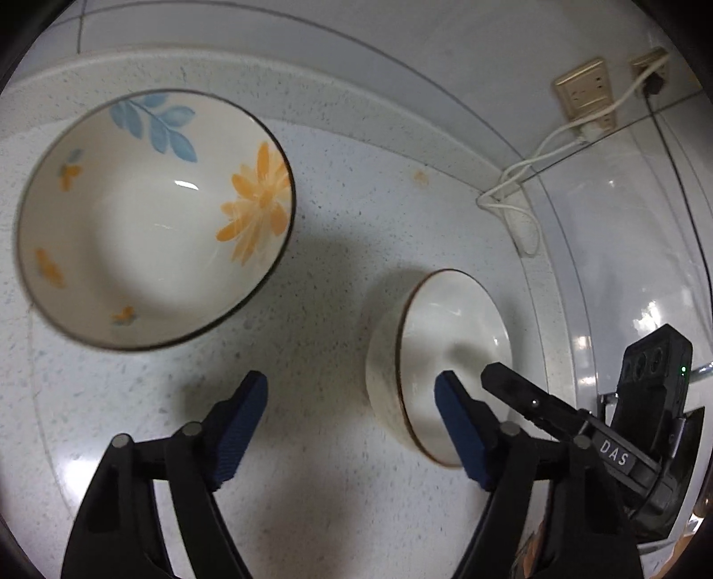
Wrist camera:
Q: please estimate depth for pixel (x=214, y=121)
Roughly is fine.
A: 11 centimeters.
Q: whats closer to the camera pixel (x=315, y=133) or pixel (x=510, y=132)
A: Pixel (x=315, y=133).
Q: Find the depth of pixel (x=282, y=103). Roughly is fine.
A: 18 centimeters.
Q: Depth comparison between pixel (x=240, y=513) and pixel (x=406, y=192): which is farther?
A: Pixel (x=406, y=192).
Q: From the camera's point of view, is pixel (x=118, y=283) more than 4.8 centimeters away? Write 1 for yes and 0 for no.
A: 1
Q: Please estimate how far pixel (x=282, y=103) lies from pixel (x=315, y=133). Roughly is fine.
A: 4 centimeters.
